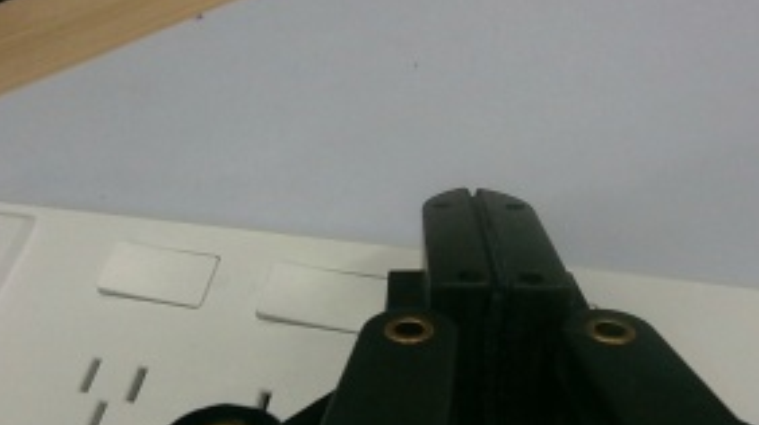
Because of the power strip, which side of the frame is the safe lane, left or right? Answer in JSON. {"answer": "right"}
Would the power strip survive a crop that discards the left half of the image? Answer in JSON. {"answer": "no"}
If this photo were flipped top to bottom, which half would the switch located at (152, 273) appear in, left or right? Answer in JSON. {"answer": "left"}
If the photo were rotated 180 degrees, which side would the switch end up on, right or left? Answer in JSON. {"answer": "right"}
